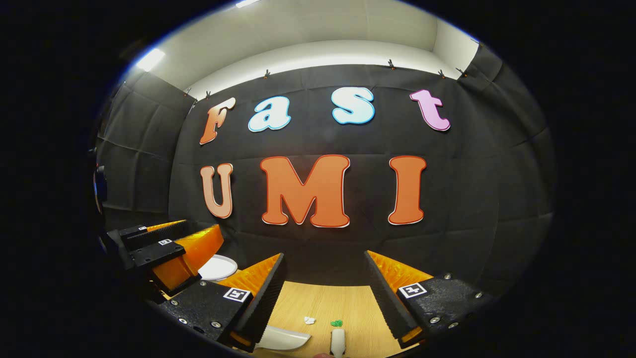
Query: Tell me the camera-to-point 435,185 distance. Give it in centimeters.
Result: 50.6 cm
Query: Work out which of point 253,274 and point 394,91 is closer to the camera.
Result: Point 253,274
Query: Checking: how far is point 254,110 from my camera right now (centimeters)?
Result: 65.6 cm
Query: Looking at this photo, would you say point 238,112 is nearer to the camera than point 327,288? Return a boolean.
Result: False
